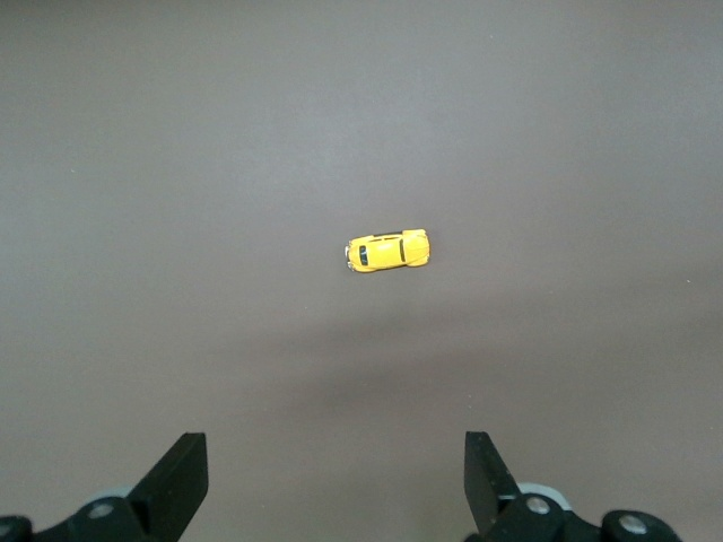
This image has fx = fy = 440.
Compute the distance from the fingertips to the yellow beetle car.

41.1cm in a straight line.

